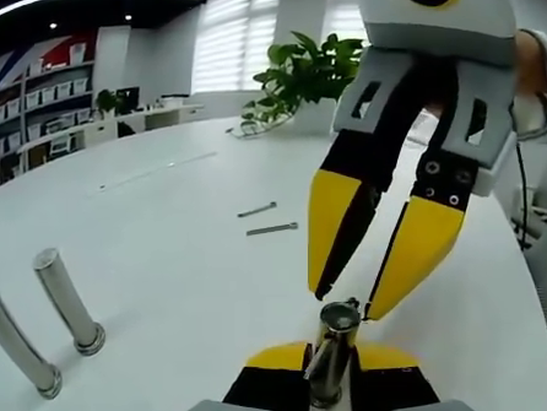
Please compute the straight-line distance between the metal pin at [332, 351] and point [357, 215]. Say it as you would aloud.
five centimetres

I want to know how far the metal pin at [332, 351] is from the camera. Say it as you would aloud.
eight centimetres

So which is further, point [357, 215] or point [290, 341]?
point [290, 341]

